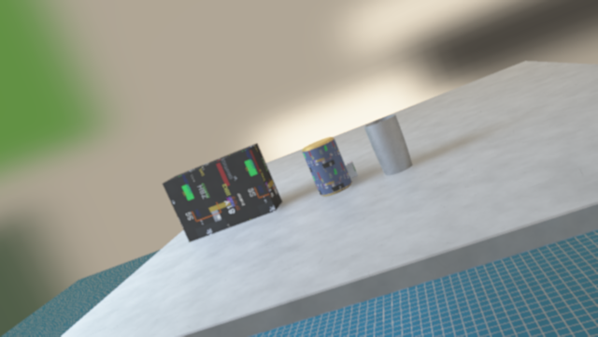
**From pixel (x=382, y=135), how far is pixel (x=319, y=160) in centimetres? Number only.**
14.1

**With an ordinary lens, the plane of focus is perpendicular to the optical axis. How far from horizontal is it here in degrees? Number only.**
82

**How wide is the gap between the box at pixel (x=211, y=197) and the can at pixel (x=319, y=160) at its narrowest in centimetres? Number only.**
11.0

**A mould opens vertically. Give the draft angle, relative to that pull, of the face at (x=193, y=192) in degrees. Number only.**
0

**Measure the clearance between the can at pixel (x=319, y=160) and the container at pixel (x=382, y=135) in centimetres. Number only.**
7.0

